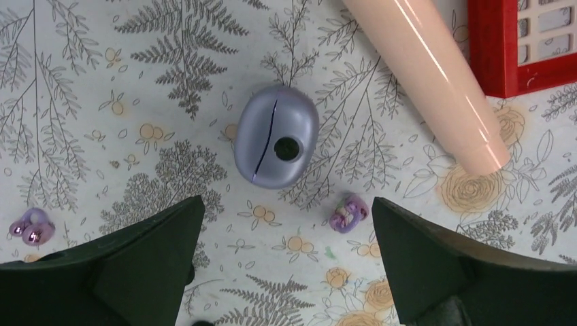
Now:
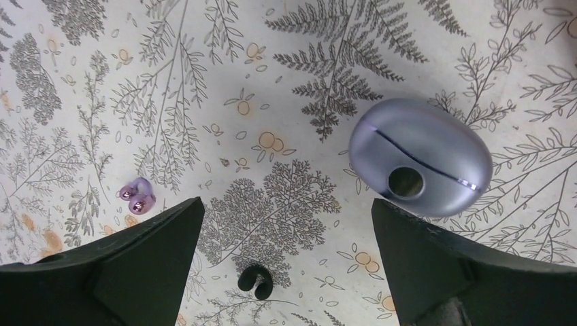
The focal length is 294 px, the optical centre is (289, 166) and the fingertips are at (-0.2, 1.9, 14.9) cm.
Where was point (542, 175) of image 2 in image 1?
[354, 98]
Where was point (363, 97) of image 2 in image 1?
[213, 72]
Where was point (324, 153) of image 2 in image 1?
[198, 129]
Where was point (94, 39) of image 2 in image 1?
out of view
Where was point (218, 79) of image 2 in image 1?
[86, 87]
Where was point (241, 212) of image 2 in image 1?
[144, 207]
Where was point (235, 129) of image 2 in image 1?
[115, 129]
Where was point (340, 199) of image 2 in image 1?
[223, 164]
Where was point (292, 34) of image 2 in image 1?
[140, 34]
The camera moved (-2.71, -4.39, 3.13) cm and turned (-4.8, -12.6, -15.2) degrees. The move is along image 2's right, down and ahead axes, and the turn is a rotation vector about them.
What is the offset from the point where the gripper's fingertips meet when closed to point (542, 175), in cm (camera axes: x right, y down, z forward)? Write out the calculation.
Same point in image 1: (354, 98)
Lens distortion: small
Corrected for the turn = (354, 98) rotated by (4.8, 12.6, 15.2) degrees = (450, 96)
Disparity in x = 450 - 542 = -92 px
Pixels from centre = 450 - 289 = 161 px
Depth = (focal length × move right - pixels from centre × move ahead) / disparity = (294 × (-2.71) - 161 × 3.13) / (-92) = (-796.74 - 503.93) / (-92) = -1300.67 / (-92) = 14.1 cm
Right of the camera ≈ 12.3 cm
Down from the camera ≈ 0.5 cm
Offset = (right, down, depth) - fingertips = (12.3, 0.5, 14.1) - (-0.2, 1.9, 14.9) = (12.5, -1.4, -0.8) cm
Would the fingertips close on that exact spot? no
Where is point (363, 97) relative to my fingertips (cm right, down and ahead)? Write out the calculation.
Same point in image 1: (213, 72)
Lens distortion: small
Corrected for the turn = (213, 72) rotated by (4.8, 12.6, 15.2) degrees = (308, 38)
Disparity in y = 38 - 97 = -59 px
Pixels from centre = 38 - 166 = -128 px
Depth = (focal length × move down - pixels from centre × move ahead) / disparity = (294 × (-4.39) - (-128) × 3.13) / (-59) = (-1290.66 - (-400.64)) / (-59) = -890.02 / (-59) = 15.1 cm
Right of the camera = (x - centre x) × depth / focal length = (363 - 289) × 15.1 / 294 = 3.8 cm
Down from the camera = (y - centre y) × depth / focal length = (97 - 166) × 15.1 / 294 = -3.5 cm
Offset = (right, down, depth) - fingertips = (3.8, -3.5, 15.1) - (-0.2, 1.9, 14.9) = (4.0, -5.4, 0.2) cm
Would the fingertips close on that exact spot? no
